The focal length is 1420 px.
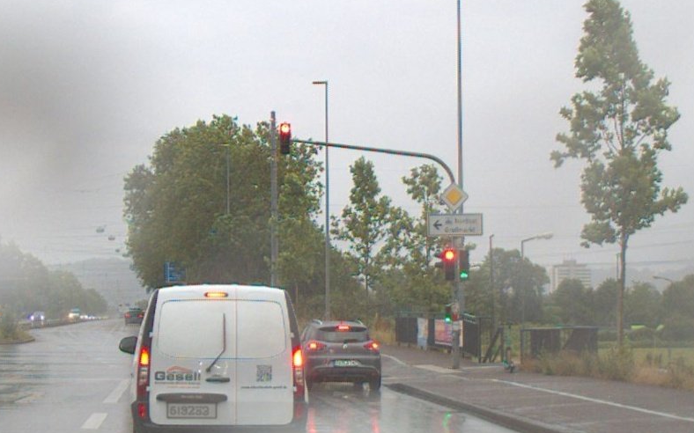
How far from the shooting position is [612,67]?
3379 centimetres

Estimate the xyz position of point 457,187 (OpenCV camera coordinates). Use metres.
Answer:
(3.06, -0.76, 40.16)

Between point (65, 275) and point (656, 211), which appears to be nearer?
point (65, 275)

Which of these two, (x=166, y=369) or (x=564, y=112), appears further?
(x=564, y=112)

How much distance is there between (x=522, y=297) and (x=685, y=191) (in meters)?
8.08

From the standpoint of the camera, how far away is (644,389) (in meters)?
25.0

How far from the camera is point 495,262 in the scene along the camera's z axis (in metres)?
40.1

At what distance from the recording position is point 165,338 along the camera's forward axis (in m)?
13.5

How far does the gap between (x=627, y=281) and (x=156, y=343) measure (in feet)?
72.1

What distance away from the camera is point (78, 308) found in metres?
13.3

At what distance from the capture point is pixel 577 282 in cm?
3979

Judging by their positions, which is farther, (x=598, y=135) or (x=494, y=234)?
(x=494, y=234)

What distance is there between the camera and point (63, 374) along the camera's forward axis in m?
13.3

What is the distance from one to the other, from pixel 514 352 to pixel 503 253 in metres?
3.98

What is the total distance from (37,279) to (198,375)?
1.79 meters

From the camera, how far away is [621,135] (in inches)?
1346

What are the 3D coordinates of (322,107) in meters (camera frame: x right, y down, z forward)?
(-0.70, -2.88, 39.99)

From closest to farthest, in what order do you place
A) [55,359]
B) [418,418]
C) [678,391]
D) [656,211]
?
[55,359], [678,391], [656,211], [418,418]

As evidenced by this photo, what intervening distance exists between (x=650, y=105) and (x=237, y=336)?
21987 mm

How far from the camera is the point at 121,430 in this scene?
44.2 feet

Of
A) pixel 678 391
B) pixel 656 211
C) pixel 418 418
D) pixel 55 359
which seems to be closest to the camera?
pixel 55 359

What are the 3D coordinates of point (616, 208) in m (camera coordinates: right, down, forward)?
(6.43, -0.16, 34.66)

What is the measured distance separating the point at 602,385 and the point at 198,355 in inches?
582
